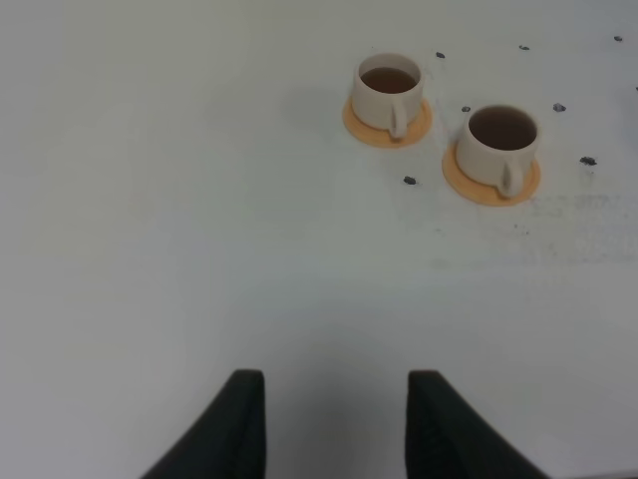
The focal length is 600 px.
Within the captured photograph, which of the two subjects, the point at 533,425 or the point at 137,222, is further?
the point at 137,222

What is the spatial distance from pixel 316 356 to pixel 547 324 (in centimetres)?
15.6

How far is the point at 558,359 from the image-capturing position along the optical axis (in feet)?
1.289

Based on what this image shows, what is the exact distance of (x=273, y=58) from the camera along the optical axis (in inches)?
23.46

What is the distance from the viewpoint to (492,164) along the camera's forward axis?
0.464 m

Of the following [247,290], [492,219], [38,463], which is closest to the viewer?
[38,463]

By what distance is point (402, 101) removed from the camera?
489 millimetres

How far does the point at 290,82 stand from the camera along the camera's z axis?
1.884 ft

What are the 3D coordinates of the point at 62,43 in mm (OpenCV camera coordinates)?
(-256, -192, 613)

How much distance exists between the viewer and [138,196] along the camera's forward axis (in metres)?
0.489

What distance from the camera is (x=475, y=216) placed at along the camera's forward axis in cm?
47.1

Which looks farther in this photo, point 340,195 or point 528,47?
point 528,47

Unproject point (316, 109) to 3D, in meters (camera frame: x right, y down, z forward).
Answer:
(-0.001, -0.115, 0.551)

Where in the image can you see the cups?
[389,90]

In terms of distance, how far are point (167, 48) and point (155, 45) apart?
0.048 ft

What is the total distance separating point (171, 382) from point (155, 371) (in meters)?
0.014

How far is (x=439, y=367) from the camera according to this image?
1.282 ft

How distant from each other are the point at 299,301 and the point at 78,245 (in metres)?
0.175
